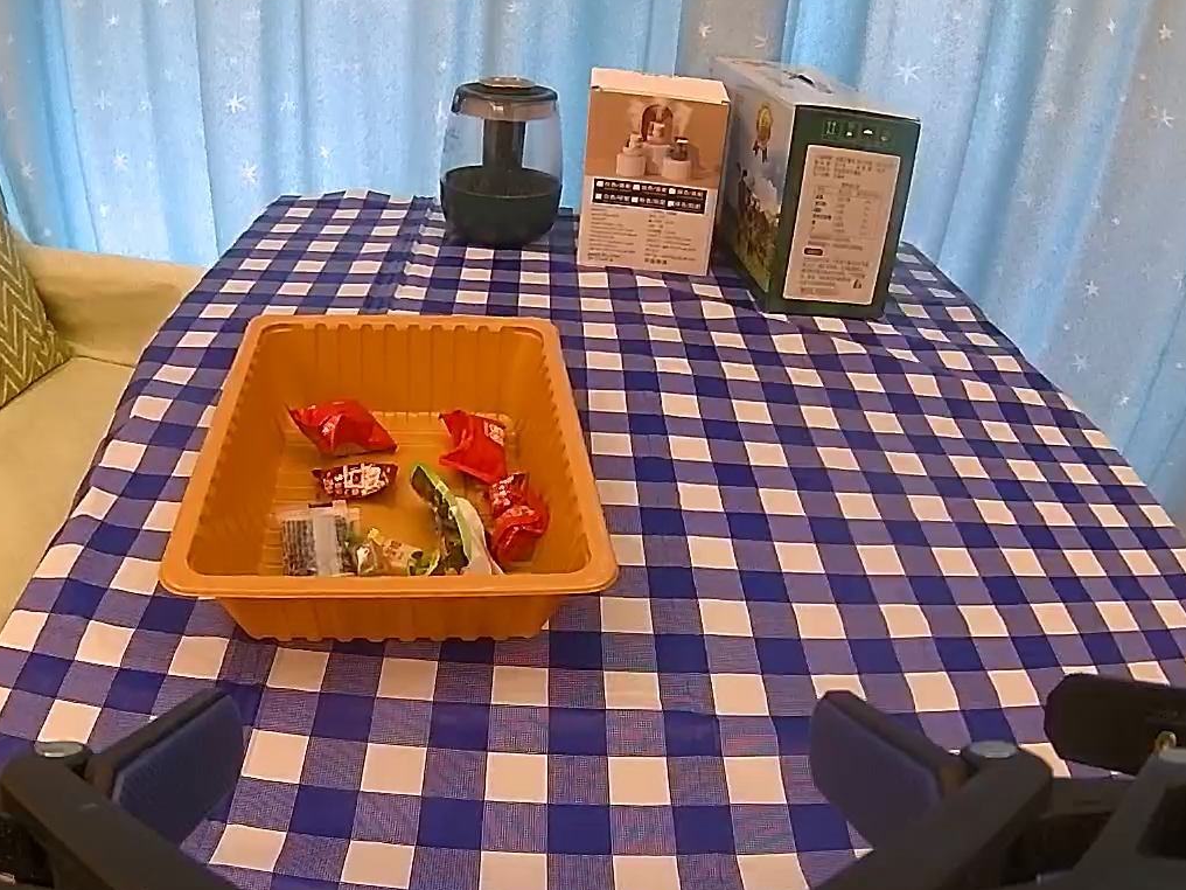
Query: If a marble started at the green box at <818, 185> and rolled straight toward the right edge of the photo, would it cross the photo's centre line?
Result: no
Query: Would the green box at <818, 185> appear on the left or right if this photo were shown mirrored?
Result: left
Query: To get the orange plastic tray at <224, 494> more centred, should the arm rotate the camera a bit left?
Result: yes
